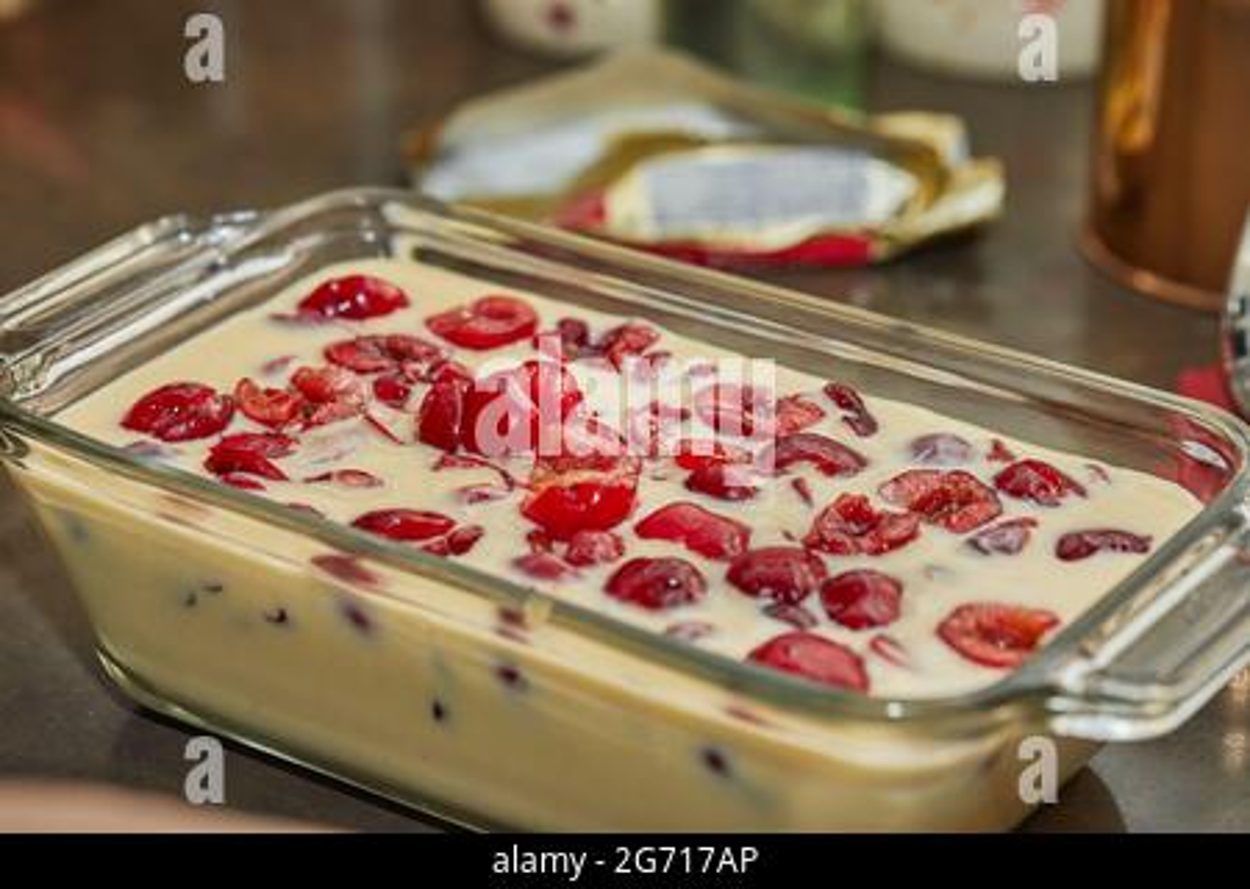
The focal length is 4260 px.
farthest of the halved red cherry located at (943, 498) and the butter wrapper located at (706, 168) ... The butter wrapper
